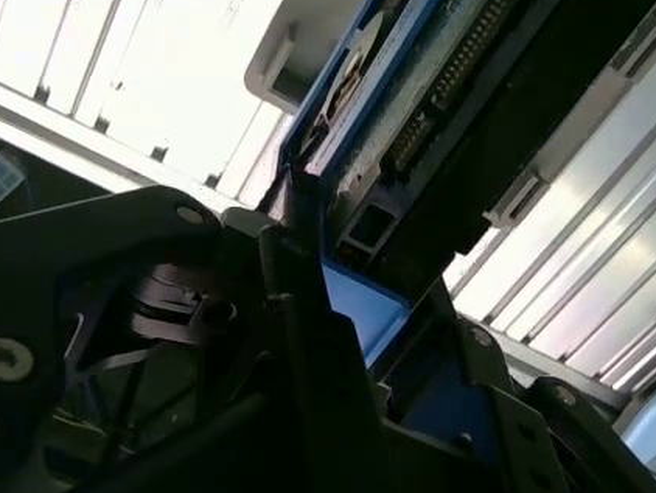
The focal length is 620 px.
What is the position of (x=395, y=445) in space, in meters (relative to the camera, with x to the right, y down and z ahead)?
(0.010, 0.029, 0.089)

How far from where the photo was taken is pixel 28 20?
0.37m

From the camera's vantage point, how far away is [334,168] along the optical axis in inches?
6.33

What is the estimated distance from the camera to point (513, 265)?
1.519ft

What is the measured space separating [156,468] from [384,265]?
7.6 cm

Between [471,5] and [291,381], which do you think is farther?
[471,5]

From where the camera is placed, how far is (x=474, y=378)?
114mm

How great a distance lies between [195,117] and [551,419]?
1.089 ft

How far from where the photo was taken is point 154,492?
0.07 metres

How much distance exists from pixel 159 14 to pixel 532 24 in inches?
12.00

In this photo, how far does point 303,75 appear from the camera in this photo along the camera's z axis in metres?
0.38

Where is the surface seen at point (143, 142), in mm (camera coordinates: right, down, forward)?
(-122, -69, 407)

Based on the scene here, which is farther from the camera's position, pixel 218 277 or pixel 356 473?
pixel 218 277

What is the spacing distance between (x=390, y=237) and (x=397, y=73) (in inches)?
1.66

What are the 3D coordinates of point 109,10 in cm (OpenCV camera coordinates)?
(-13.0, -14.0, 36.6)

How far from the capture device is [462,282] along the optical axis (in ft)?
1.54

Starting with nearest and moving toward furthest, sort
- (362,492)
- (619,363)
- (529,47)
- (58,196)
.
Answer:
(362,492) → (529,47) → (619,363) → (58,196)

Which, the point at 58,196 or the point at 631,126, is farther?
the point at 58,196

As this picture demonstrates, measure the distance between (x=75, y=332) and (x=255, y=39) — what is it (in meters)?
0.32

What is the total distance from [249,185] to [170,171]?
5.4 cm

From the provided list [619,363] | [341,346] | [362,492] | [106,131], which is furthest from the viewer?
[619,363]

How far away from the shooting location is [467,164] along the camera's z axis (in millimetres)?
125

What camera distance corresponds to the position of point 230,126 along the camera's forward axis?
1.327ft
